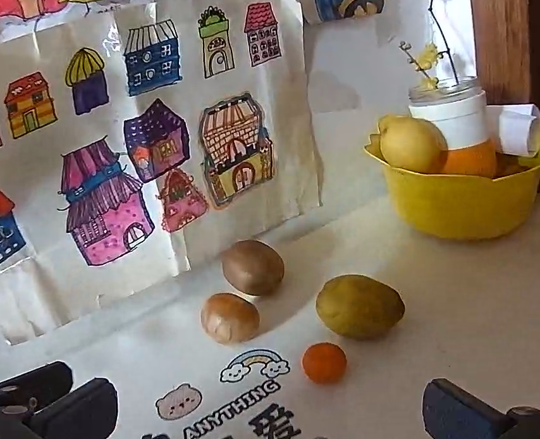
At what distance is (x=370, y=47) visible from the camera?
0.53 meters

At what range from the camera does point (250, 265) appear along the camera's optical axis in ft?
1.50

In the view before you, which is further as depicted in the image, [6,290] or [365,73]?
[365,73]

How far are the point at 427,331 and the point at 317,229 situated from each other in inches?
8.22

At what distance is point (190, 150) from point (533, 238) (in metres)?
0.37

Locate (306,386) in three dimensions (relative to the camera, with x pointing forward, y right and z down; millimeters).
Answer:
(356, 29, 131)

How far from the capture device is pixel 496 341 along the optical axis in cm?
35.4

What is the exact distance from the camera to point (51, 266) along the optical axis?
15.88 inches

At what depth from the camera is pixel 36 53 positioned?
13.17 inches

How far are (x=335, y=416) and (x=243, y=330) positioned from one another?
0.367 feet

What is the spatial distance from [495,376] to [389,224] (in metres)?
0.25

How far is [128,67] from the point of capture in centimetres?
38.2

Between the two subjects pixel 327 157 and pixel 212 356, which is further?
pixel 327 157

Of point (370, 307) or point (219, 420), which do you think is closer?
point (219, 420)

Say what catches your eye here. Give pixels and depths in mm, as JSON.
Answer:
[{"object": "brown kiwi-like fruit", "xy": [252, 267], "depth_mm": 456}, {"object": "yellow fruit", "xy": [410, 143], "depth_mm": 432}, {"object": "orange", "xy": [470, 162], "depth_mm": 448}]

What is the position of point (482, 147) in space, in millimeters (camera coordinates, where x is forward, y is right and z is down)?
(447, 216, -78)

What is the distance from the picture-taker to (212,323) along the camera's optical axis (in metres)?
0.40

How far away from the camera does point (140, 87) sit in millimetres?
395
